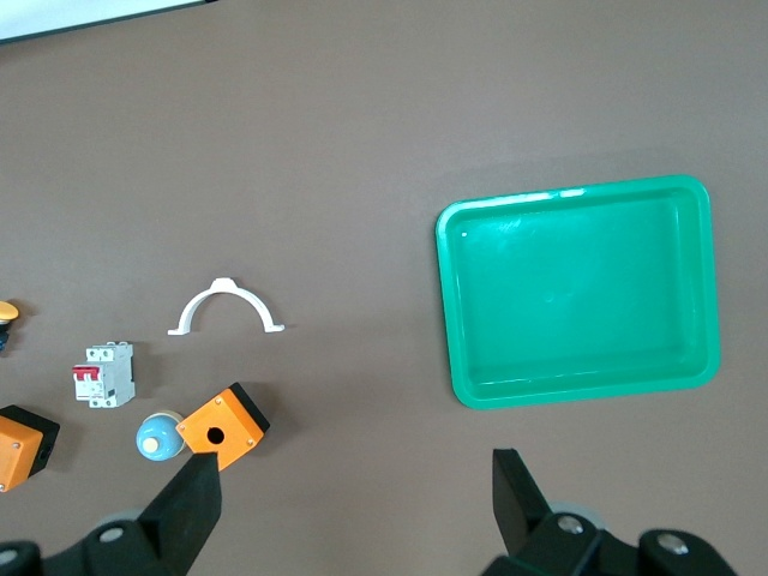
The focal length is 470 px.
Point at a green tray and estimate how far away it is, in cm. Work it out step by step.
Pixel: (708, 276)
Edges: (443, 306), (715, 278)
Size in the image = sqrt((715 - 443)^2 + (306 - 278)^2) = 273 px
True size: about 33.2 cm
Depth = focal length * true size / size in the image = 470 * 33.2 / 273 = 57.2 cm
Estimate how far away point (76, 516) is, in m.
0.651
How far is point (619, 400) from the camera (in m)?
0.604
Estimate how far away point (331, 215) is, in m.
0.601
